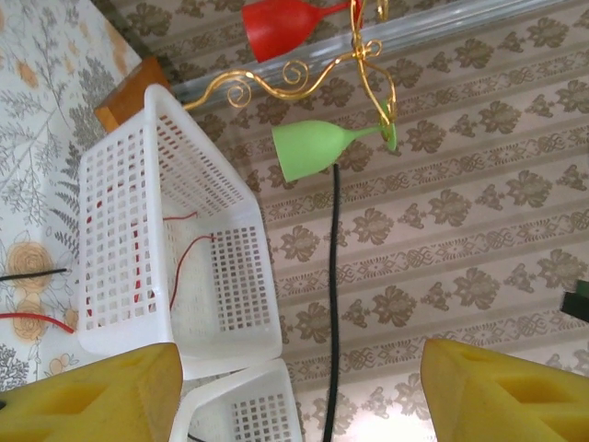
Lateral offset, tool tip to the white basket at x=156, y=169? 11.3 cm left.
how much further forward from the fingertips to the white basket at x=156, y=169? Roughly 21.0 cm.
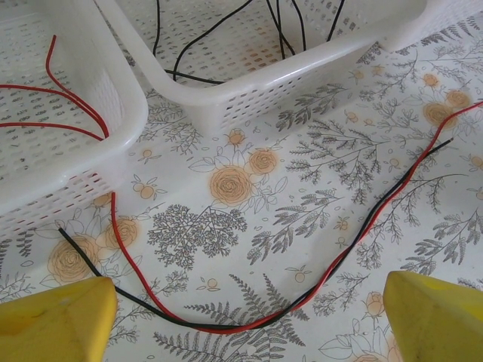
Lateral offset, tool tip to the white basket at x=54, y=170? 10.6 cm left.
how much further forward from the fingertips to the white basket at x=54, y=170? Roughly 7.7 cm.
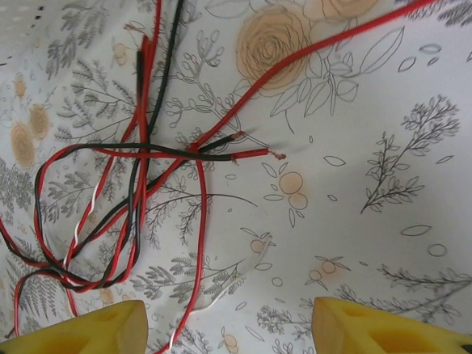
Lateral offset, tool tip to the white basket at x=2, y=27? 15.0 cm left.
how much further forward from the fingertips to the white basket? Roughly 16.8 cm.
